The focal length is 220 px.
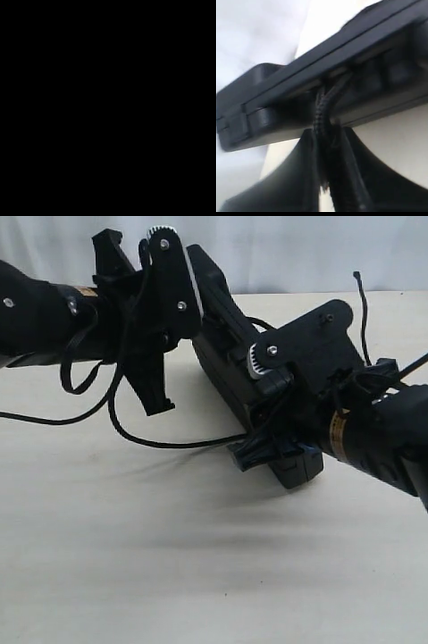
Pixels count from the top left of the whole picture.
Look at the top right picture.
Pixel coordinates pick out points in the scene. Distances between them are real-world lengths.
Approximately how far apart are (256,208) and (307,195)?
0.049ft

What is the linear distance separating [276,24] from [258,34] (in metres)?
0.056

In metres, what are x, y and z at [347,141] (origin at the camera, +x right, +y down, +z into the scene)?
(0.011, 0.016, 0.098)

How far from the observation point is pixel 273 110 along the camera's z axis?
0.164 meters

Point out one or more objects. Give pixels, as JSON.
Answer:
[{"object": "case", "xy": [365, 47]}, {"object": "braided cord", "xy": [325, 111]}]

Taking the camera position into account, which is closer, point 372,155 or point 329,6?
point 372,155

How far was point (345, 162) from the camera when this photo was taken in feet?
0.309

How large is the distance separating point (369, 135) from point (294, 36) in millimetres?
346

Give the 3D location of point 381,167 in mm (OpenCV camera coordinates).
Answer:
(20, 21, 77)

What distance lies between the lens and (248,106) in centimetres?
17.0

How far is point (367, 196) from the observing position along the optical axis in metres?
0.057

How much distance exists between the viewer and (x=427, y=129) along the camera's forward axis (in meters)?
0.276

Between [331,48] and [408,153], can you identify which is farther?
[408,153]

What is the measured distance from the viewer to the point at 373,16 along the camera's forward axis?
0.109m

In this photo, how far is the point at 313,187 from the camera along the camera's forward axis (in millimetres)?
85

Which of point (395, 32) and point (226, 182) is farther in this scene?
point (226, 182)

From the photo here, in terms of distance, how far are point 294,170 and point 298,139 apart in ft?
1.241

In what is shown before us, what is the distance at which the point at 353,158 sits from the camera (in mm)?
84
